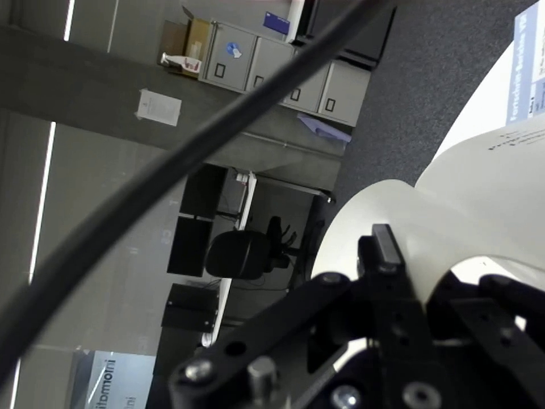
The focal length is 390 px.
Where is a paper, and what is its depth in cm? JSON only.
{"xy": [158, 108], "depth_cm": 306.4}
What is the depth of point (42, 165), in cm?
336.3
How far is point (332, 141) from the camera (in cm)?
341.9
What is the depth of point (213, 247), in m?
3.044
